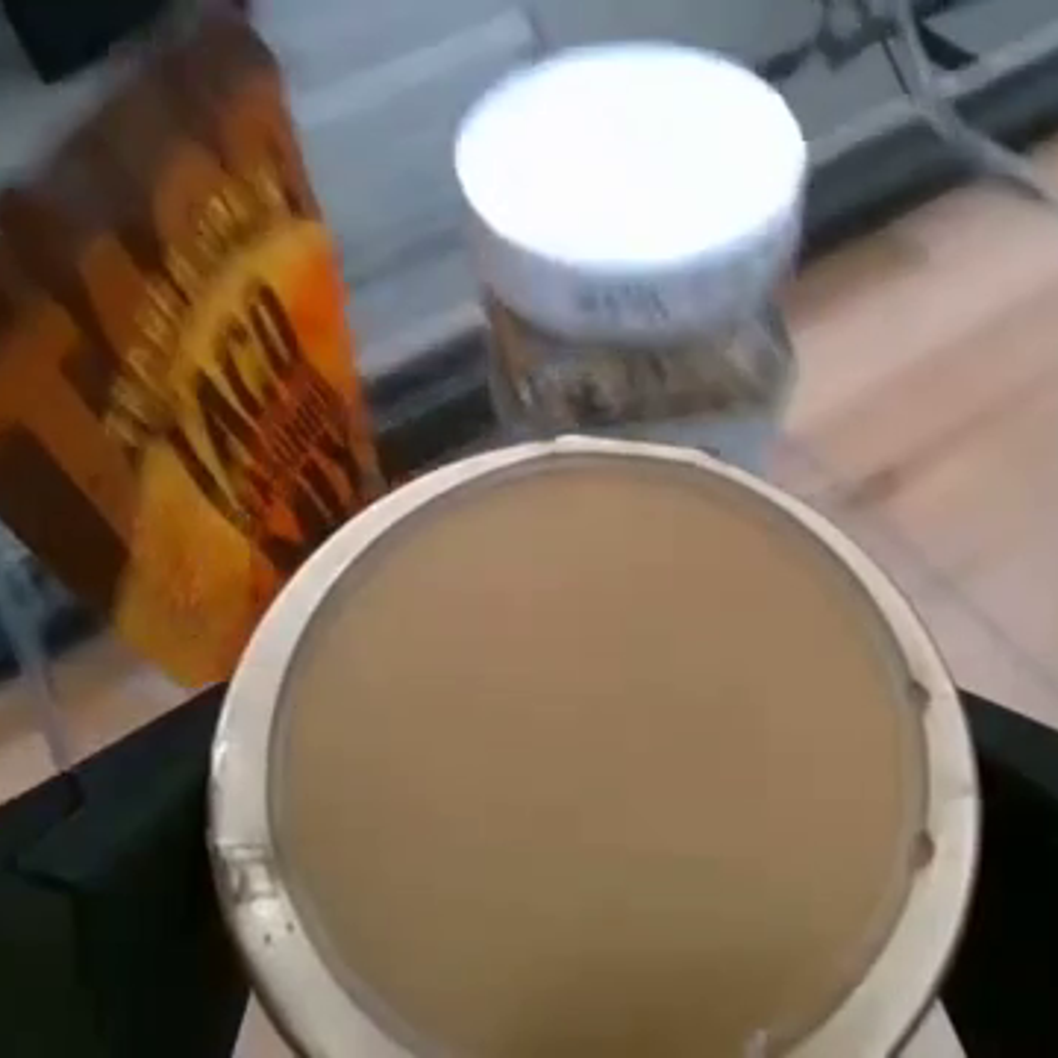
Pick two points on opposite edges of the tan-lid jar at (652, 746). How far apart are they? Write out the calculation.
True size ≈ 5.9 cm
Edges: (213, 746), (971, 746)
Size in pixels = 971 − 213 = 758 px
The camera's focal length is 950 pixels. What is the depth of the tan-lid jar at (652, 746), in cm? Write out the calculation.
Distance from the camera = focal length × true size ÷ size in pixels = 950 × 5.9 ÷ 758 = 7.4 cm
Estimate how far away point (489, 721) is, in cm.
7.5
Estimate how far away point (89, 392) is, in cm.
11.6
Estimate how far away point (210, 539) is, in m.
0.14
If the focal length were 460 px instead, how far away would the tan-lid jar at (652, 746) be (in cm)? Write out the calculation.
Distance from the camera = focal length × true size ÷ size in pixels = 460 × 5.9 ÷ 758 = 3.6 cm
